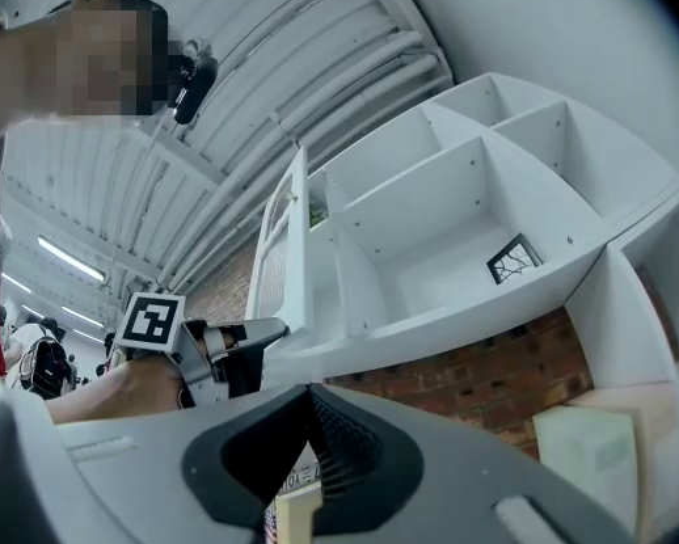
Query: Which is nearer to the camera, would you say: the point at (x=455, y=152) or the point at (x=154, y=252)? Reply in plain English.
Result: Looks like the point at (x=455, y=152).
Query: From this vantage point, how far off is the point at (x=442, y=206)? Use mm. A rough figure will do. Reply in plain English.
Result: Estimated at 496 millimeters.
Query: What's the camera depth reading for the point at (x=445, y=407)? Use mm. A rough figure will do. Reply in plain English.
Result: 396 millimeters from the camera.
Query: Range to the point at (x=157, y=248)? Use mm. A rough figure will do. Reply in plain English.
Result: The camera is 1966 millimeters from the point at (x=157, y=248).
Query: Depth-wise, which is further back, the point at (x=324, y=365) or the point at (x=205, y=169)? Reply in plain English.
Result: Farther: the point at (x=205, y=169)
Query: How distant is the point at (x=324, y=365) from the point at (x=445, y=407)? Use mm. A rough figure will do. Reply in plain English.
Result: I get 318 millimeters.
